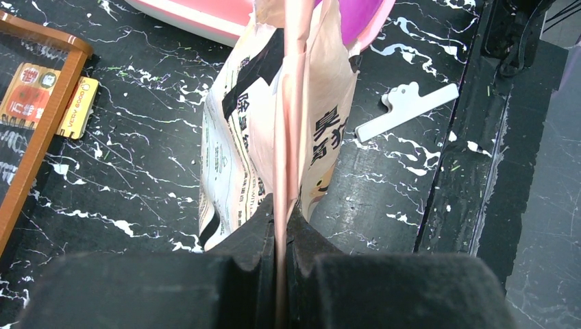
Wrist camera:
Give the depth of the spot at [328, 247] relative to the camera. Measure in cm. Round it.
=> approximately 8 cm
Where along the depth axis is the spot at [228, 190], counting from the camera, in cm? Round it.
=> approximately 21 cm
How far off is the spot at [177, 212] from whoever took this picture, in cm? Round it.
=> approximately 36 cm
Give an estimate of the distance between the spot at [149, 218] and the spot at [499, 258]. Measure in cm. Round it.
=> approximately 44 cm
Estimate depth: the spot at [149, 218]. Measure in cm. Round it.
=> approximately 36 cm
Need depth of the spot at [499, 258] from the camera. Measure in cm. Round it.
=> approximately 37 cm
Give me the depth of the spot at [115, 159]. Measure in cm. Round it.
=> approximately 37 cm
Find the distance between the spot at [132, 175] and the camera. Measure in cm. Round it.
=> approximately 37 cm
